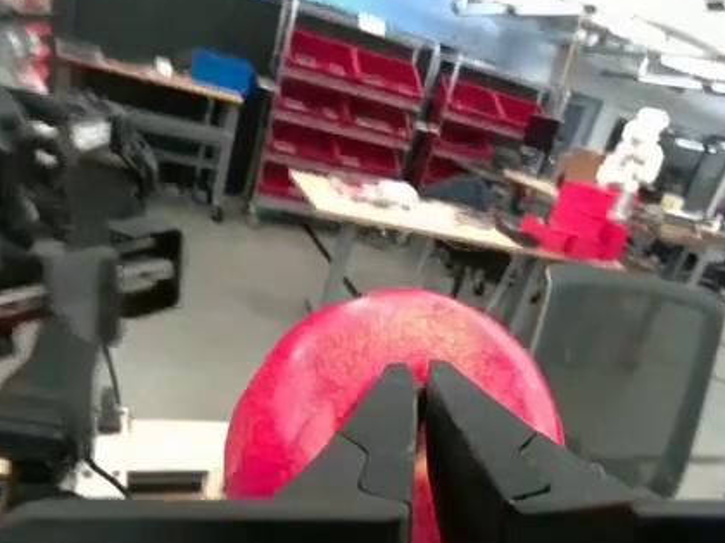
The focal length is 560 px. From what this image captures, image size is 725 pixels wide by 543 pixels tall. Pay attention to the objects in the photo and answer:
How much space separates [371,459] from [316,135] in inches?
167.32

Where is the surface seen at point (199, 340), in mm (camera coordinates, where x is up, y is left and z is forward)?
(-333, 785, 2665)

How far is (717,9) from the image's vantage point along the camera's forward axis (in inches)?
172.00

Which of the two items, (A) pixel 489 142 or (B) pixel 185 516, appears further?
(A) pixel 489 142

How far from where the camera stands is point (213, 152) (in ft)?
13.32

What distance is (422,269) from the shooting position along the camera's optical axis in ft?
13.88

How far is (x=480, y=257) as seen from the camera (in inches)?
126.77

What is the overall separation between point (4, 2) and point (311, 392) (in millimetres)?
2714

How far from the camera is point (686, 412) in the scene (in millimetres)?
1089

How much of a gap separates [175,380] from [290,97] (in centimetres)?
244.3

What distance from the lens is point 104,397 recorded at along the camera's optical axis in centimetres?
69.8

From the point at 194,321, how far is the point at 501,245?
158.0 cm

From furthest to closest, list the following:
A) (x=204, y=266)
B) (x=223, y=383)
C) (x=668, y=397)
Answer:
(x=204, y=266) > (x=223, y=383) > (x=668, y=397)

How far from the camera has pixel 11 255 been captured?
0.24 meters

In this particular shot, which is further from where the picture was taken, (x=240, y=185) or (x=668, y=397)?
(x=240, y=185)

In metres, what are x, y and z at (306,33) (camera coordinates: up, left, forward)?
(1.665, 0.395, 3.945)

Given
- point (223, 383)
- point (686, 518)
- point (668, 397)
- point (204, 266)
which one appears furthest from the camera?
point (204, 266)

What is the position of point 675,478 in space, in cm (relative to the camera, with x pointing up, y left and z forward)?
(-41.8, -63.1, 110.7)

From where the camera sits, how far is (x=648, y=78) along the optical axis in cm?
506.1

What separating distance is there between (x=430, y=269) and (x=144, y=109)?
2.29 meters

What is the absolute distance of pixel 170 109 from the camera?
3790mm

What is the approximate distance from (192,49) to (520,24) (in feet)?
9.27

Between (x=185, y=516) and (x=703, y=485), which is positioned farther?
(x=703, y=485)
